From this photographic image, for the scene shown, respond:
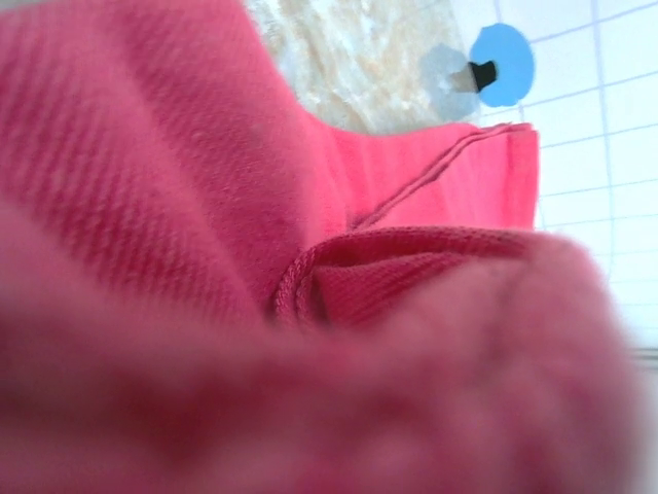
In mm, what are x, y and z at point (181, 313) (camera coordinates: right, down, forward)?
(-26, 11, 70)

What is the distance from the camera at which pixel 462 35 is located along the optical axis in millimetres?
380

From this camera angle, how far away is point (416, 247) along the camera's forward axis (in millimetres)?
100

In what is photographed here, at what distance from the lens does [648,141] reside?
42.2 centimetres

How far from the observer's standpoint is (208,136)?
8.2 cm

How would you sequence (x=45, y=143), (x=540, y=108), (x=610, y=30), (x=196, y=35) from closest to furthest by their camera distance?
(x=45, y=143)
(x=196, y=35)
(x=610, y=30)
(x=540, y=108)

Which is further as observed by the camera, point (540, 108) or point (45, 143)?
point (540, 108)

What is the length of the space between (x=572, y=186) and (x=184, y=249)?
1.757 feet

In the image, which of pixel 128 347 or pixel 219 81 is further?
pixel 219 81

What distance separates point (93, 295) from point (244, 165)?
0.135ft

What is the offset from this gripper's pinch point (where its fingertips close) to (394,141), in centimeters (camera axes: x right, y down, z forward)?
(2.7, -8.0, 7.9)

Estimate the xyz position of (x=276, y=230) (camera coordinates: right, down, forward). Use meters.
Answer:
(-0.012, -0.005, 0.095)

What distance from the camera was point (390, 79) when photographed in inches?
7.81

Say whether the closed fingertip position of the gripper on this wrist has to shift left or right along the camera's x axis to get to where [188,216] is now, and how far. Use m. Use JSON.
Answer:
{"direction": "left", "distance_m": 0.027}

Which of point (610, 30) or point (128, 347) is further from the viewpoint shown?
point (610, 30)

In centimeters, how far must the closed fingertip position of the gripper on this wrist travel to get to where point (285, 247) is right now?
3.6

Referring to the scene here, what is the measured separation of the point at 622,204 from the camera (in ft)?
1.616

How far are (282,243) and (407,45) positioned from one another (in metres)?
0.186

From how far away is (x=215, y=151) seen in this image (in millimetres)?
83

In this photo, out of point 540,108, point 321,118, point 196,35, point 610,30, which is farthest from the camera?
point 540,108

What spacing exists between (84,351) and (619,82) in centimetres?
48.6

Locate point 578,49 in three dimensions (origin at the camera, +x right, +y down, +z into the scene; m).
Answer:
(0.232, -0.186, 0.369)

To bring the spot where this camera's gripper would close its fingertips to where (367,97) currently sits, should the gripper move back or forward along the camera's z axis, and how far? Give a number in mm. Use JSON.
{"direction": "forward", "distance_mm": 76}

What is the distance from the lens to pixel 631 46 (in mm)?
357

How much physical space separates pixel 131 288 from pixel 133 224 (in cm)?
1.0

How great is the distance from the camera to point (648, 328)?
0.683 meters
